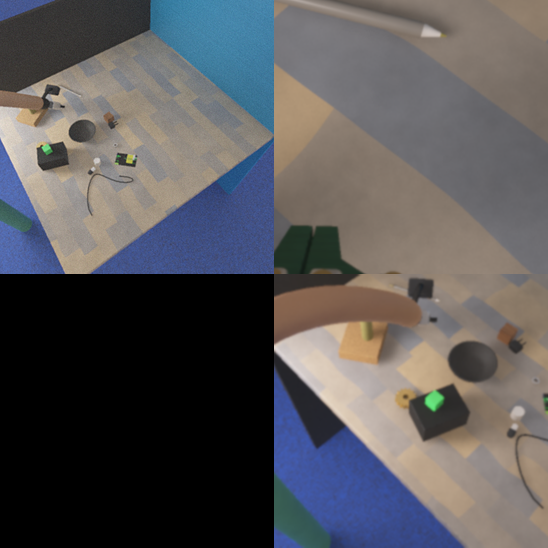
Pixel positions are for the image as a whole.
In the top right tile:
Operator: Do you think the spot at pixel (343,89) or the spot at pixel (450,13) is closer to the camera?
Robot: The spot at pixel (343,89)
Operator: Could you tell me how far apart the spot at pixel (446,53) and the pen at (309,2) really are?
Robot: ~0.075 m
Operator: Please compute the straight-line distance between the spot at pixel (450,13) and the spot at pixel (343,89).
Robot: ~0.074 m
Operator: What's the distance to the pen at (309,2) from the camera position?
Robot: ~0.163 m
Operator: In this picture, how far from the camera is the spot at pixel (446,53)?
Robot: ~0.175 m
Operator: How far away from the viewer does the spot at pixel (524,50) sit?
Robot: ~0.183 m
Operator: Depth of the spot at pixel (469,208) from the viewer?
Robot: ~0.148 m
